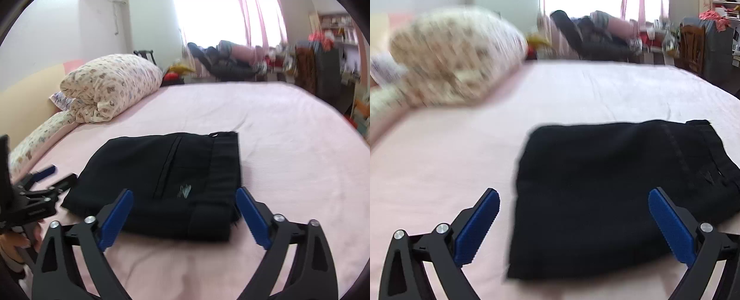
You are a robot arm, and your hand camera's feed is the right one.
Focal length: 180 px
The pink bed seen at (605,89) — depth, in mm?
600 millimeters
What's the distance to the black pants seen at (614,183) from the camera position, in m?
0.201 meters
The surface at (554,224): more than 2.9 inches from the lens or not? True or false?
true
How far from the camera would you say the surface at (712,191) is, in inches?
6.1 inches
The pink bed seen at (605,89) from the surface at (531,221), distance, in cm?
55.5 centimeters
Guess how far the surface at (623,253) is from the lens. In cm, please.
12.4 centimeters
